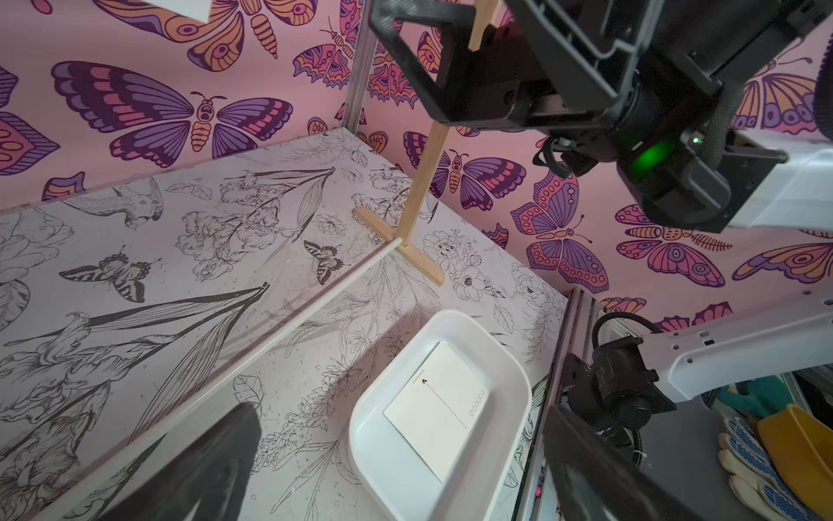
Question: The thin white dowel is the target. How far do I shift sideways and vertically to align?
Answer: Left 0.277 m and down 0.196 m.

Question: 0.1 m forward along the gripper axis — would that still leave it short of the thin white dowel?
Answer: No.

